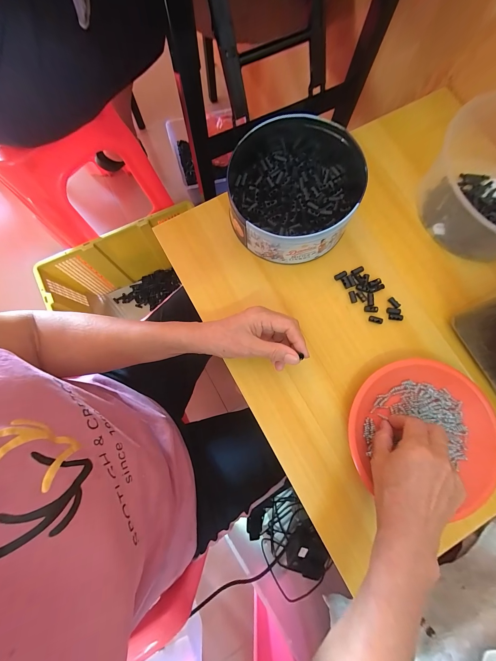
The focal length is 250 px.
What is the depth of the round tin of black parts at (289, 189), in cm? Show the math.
Endpoints: (297, 114), (297, 264)
Actual size ≈ 22.7 cm
Size in pixels = 264 − 114 = 150 px
Depth = focal length × actual size / size in pixels = 250 × 22.7 / 150 = 37.8 cm
